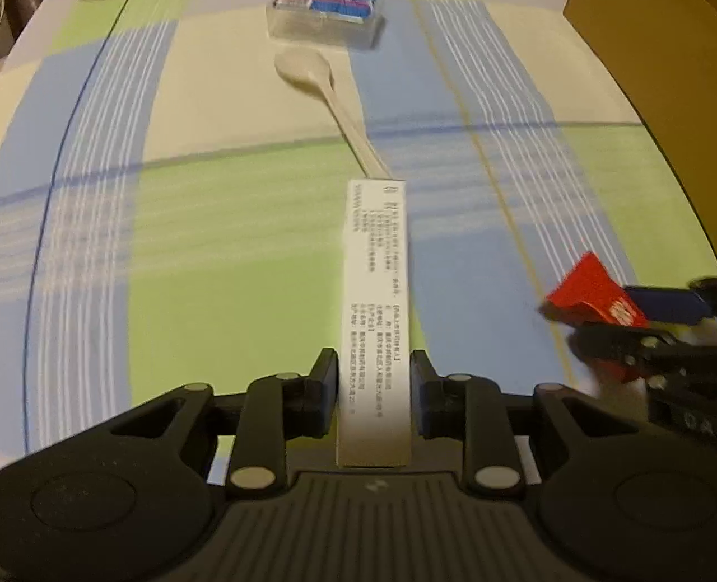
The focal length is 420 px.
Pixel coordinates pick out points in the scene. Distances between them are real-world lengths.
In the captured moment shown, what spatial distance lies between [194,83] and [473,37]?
0.23 m

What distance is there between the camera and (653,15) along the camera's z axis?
8.70 inches

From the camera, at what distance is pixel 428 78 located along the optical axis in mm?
273

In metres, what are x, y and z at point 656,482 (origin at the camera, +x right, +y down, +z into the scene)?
(0.049, 0.034, 0.052)

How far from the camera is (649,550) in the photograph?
0.04 metres

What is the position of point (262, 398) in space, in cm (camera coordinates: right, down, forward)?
(-2.2, 2.4, 9.1)

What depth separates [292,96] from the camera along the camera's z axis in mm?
257

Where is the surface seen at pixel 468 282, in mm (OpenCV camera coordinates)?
(58, -4, 216)

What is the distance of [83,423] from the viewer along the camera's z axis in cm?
17.4

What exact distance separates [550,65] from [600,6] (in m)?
0.10

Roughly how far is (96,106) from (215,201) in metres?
0.15

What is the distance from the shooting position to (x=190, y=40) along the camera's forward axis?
10.92 inches

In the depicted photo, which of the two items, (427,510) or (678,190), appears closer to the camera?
(427,510)

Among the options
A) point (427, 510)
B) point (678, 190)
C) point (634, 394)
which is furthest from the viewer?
point (678, 190)

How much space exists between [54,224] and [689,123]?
18.07 inches

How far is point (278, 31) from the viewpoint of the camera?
0.27 metres

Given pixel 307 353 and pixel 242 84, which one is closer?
pixel 307 353

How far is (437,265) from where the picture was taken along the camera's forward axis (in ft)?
0.72

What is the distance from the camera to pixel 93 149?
0.23 metres

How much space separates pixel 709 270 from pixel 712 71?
150 millimetres

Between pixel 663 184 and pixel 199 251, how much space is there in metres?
0.33

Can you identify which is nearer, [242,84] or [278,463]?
[278,463]

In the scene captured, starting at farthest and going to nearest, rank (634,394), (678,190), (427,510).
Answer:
1. (678,190)
2. (634,394)
3. (427,510)
